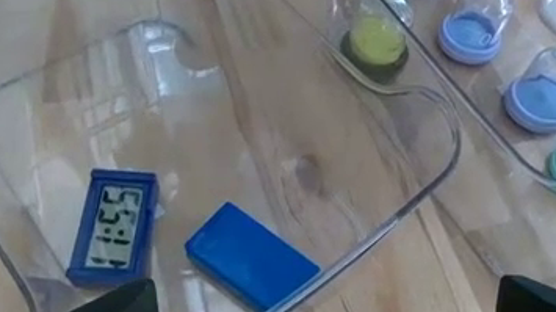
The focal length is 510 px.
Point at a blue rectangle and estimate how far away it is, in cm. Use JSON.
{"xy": [254, 259], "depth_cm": 25.5}
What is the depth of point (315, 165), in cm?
30.8
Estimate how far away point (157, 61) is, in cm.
33.6
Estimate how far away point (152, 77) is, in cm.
32.9
